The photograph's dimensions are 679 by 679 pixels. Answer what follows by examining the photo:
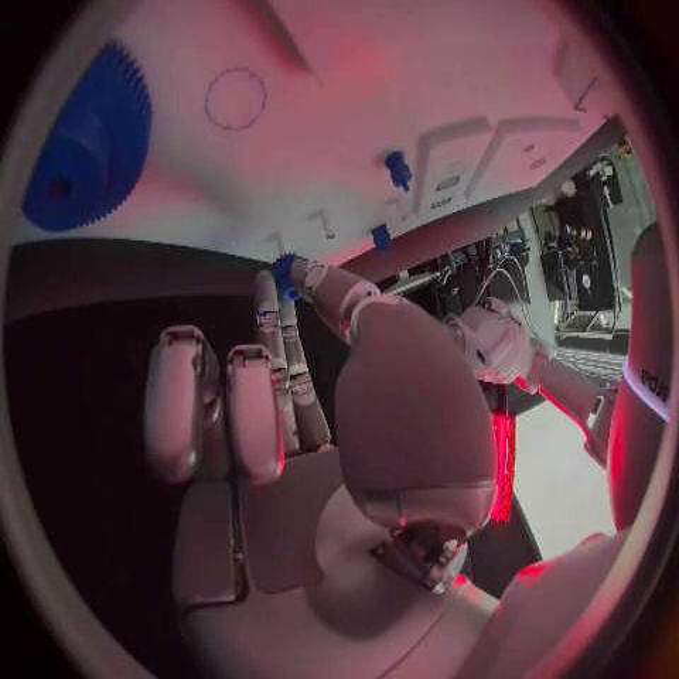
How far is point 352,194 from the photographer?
0.449ft

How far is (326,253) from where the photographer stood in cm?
23.7

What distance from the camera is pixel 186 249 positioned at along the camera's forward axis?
0.119 metres

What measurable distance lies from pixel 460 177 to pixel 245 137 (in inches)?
6.95

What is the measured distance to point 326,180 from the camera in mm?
111

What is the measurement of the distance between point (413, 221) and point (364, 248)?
77 millimetres

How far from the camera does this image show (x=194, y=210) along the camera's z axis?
3.30 inches

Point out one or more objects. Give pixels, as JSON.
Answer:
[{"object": "blue gear", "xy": [85, 139]}]

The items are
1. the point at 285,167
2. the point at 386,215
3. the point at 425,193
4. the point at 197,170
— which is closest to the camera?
the point at 197,170

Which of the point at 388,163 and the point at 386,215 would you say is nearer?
the point at 388,163

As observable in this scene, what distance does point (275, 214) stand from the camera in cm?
12.5

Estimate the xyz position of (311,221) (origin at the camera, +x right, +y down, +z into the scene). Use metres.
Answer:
(-0.020, -0.081, 0.154)

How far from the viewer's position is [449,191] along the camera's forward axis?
154mm

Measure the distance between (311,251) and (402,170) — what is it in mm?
130

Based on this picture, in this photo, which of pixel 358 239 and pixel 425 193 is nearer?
pixel 425 193

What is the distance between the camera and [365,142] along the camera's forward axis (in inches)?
3.48

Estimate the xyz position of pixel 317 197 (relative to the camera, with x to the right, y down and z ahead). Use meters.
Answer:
(-0.013, -0.083, 0.125)
